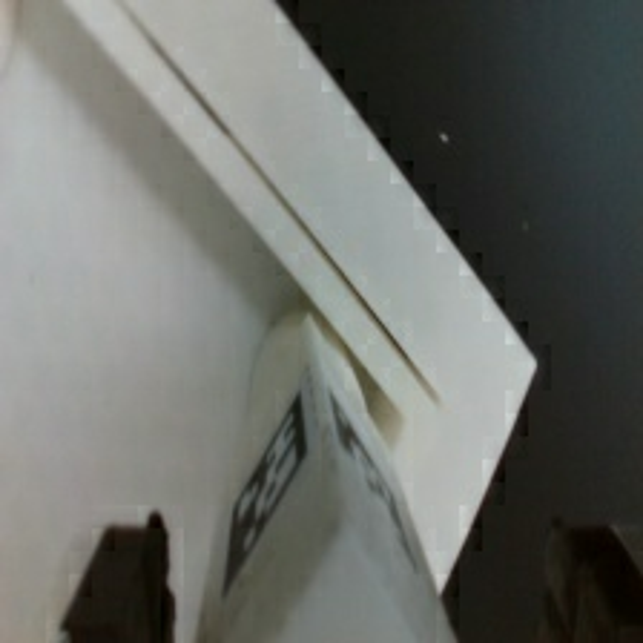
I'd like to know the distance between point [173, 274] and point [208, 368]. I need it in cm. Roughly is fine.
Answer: 2 cm
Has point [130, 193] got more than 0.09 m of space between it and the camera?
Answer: yes
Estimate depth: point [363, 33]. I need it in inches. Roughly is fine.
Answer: 5 in
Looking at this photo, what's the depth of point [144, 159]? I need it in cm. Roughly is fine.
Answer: 13 cm
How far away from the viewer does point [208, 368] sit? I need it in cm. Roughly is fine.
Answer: 14 cm
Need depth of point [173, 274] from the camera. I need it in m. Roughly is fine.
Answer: 0.14 m
